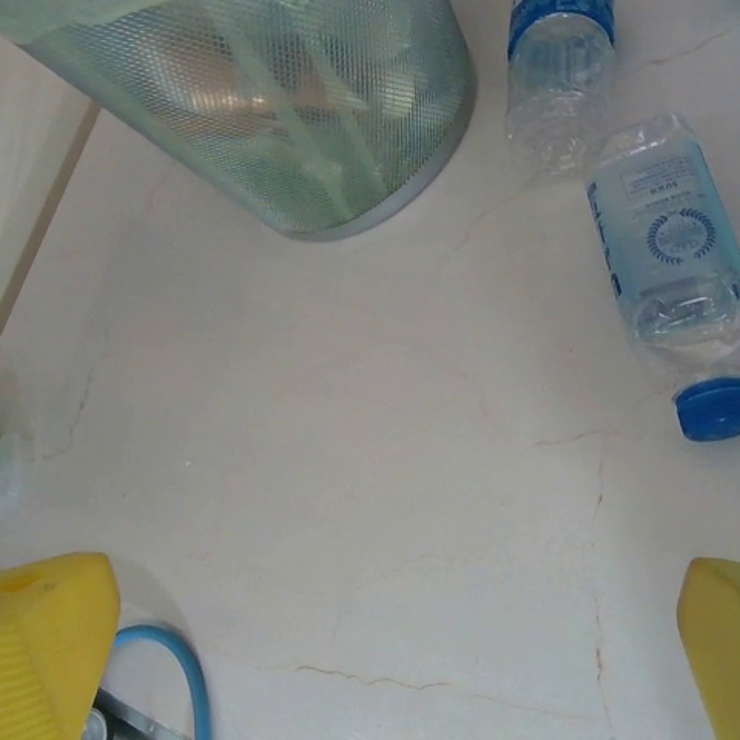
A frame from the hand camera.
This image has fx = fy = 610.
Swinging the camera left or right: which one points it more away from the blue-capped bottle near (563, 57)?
left
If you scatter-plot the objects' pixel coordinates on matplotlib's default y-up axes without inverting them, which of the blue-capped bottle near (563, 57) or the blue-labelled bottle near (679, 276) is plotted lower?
the blue-capped bottle
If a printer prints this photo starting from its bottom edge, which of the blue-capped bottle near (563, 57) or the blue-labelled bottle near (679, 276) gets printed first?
the blue-labelled bottle
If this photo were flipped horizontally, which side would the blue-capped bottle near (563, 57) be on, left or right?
left
